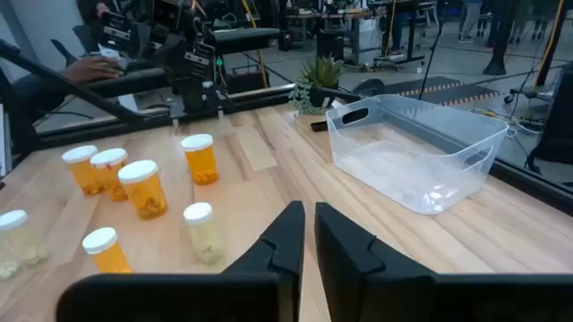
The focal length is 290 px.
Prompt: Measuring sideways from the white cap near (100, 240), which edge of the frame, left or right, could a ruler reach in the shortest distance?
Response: Left

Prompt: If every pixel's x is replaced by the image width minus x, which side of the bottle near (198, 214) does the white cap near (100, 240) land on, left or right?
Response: Right

